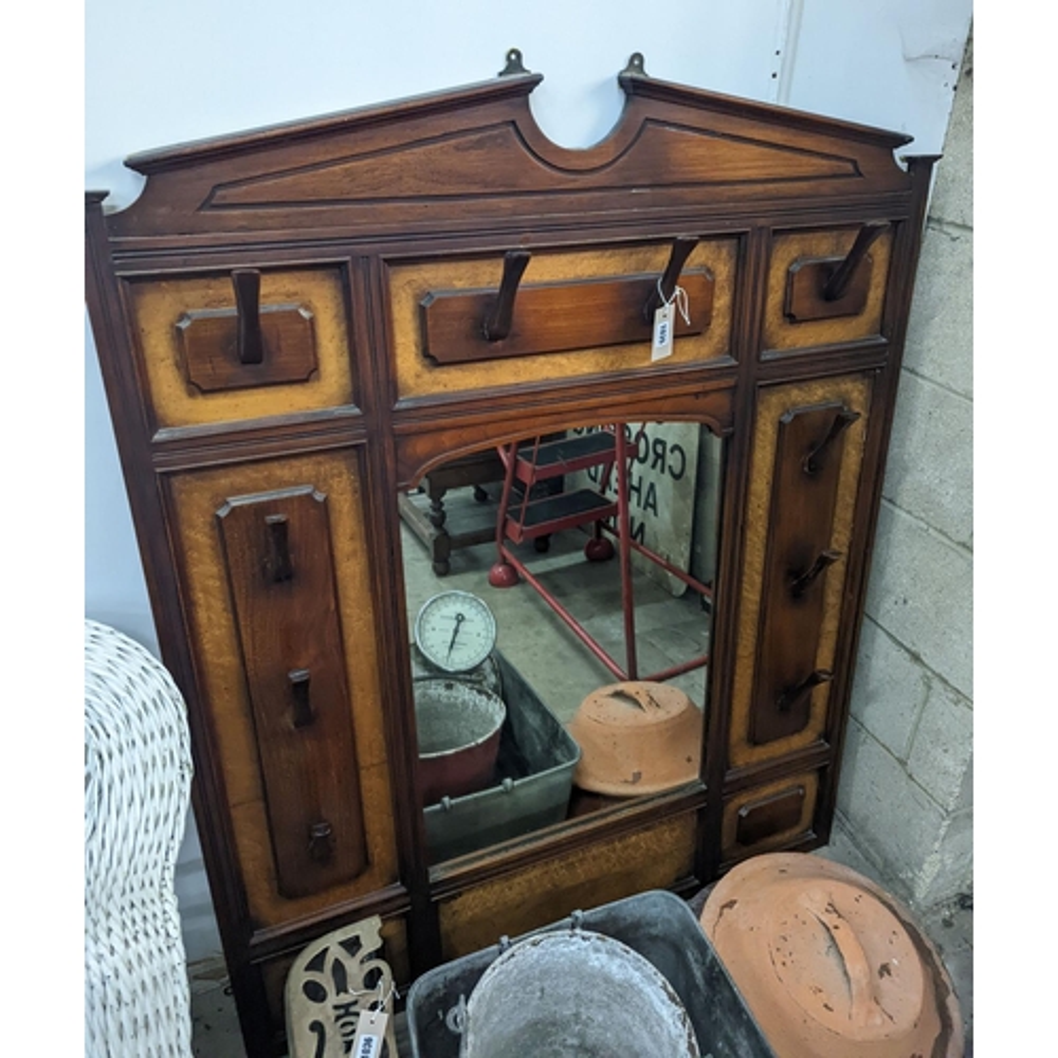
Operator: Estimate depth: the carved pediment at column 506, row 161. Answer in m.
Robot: 1.564 metres
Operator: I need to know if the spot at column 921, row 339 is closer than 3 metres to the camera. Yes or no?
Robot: Yes
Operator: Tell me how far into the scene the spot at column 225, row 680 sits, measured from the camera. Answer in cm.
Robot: 167.8 centimetres
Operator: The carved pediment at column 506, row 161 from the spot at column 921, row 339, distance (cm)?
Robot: 70.5 centimetres
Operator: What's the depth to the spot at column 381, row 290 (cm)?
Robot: 156.3 centimetres
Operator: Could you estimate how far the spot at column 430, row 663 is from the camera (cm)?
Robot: 208.5 centimetres
